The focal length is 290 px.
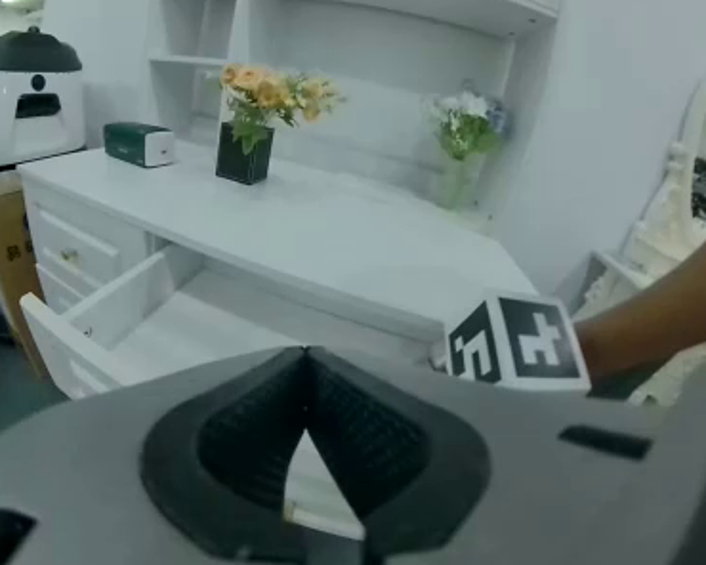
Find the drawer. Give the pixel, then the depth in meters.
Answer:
(96, 319), 0.263 meters

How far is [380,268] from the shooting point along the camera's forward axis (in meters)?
0.412

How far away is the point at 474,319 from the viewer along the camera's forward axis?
0.193 metres

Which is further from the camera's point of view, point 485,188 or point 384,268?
point 485,188

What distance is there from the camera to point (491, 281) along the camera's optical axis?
471 mm

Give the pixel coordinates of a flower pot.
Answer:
[239, 159]

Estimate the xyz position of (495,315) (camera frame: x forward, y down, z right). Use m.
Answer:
(0.175, 0.023, 0.085)

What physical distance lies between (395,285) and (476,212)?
1.710 feet

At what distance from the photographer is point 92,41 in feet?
2.016

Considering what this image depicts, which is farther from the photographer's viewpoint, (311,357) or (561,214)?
(561,214)

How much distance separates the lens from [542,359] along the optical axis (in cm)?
16.2

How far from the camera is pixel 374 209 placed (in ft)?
2.028

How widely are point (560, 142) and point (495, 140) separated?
15.1 centimetres

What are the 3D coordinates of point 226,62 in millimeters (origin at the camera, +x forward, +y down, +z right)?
(490, -507, -287)

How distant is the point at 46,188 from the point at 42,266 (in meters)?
0.245

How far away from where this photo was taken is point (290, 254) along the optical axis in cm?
37.3

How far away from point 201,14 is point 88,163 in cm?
63.0

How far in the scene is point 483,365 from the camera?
0.172 metres
